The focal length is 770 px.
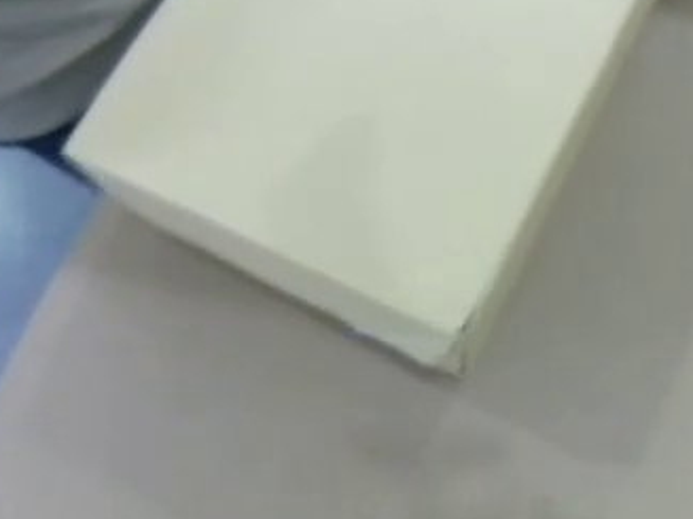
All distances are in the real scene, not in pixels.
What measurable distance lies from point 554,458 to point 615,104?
0.749 ft

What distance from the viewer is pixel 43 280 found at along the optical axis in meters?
1.509

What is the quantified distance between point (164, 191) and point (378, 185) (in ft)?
0.333

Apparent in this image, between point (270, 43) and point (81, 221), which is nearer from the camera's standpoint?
point (270, 43)

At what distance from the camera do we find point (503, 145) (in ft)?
1.119

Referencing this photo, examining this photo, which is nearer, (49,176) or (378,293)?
(378,293)

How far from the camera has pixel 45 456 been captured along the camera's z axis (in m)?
0.461

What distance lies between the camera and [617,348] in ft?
1.391

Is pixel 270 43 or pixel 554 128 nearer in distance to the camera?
pixel 554 128

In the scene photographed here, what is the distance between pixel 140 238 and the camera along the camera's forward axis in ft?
1.609

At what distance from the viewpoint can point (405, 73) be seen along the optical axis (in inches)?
14.12

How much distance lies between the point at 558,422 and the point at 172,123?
264 millimetres

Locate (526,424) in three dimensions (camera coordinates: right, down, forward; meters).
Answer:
(0.101, 0.093, 0.419)

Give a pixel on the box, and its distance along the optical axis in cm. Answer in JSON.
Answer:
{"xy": [380, 83], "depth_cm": 35.9}

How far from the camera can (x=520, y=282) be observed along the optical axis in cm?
44.4

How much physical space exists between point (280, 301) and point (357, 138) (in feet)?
0.475

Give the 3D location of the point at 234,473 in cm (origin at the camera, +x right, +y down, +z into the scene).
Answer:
(-6.8, 12.4, 43.8)

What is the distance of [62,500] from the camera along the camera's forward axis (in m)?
0.451
